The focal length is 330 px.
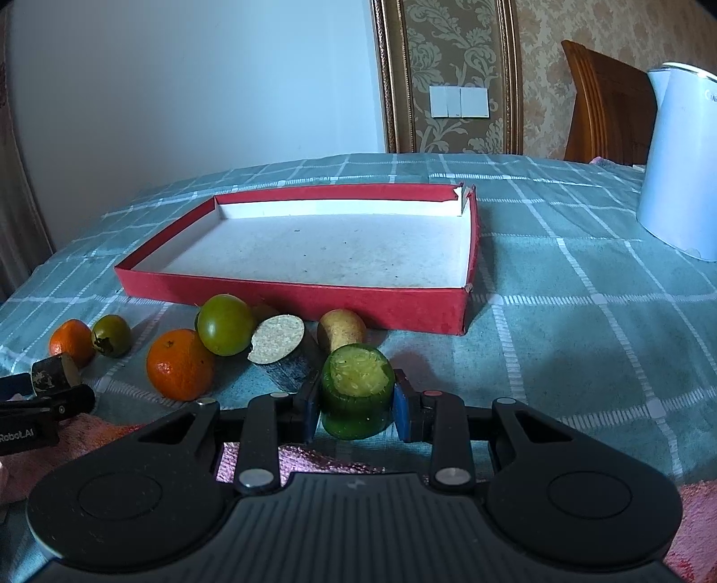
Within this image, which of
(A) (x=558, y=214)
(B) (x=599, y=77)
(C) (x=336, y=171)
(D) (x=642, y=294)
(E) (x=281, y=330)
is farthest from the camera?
(B) (x=599, y=77)

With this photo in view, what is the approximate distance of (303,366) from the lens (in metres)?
0.169

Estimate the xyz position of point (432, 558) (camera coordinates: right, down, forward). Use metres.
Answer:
(0.011, 0.038, 0.037)

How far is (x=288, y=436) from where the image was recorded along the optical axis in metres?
0.092

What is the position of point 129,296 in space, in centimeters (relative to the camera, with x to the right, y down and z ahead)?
(-23.3, -0.3, 29.0)

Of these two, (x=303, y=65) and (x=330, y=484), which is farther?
(x=303, y=65)

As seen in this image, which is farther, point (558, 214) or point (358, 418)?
point (558, 214)

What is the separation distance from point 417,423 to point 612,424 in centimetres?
13.0

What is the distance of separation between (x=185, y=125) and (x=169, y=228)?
0.697 meters

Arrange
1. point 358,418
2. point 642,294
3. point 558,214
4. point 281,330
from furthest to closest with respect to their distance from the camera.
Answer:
1. point 558,214
2. point 642,294
3. point 281,330
4. point 358,418

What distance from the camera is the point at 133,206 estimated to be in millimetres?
595

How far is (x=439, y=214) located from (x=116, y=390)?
0.341m

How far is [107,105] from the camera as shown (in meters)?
0.704

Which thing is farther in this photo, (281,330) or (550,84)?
(550,84)

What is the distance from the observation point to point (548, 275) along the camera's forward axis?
247 millimetres

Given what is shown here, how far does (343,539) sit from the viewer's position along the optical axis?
0.042 meters

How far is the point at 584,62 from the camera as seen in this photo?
0.677m

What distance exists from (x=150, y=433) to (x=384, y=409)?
87 mm

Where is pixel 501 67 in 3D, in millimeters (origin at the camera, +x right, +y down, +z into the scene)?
(416, -660, 718)

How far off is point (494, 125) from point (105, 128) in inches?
47.57

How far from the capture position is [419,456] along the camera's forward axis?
0.140 m

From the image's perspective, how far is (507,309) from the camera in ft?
0.721

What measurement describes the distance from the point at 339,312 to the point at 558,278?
186 millimetres
